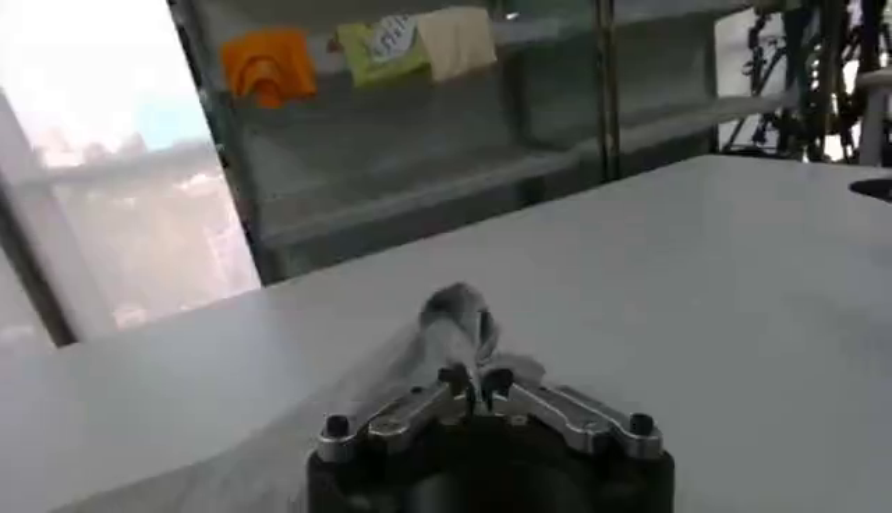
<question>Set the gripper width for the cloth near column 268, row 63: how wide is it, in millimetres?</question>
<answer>Maybe 180 mm.</answer>
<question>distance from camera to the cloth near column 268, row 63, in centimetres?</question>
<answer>Roughly 97.6 cm.</answer>
